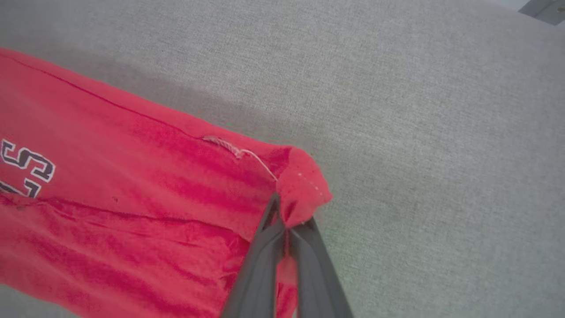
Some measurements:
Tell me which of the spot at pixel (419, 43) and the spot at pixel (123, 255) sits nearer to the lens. The spot at pixel (123, 255)
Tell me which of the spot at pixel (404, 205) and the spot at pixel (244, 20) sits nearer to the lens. The spot at pixel (404, 205)
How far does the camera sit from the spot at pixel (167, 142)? Roughly 17.3 centimetres
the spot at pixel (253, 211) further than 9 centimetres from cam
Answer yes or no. Yes
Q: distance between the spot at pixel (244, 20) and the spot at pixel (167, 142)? Roughly 13.4 centimetres
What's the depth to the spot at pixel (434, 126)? Roughly 17.9 centimetres
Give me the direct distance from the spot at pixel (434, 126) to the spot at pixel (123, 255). Roughly 26.8 centimetres
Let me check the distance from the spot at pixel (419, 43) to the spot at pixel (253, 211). Roughly 21.0 centimetres
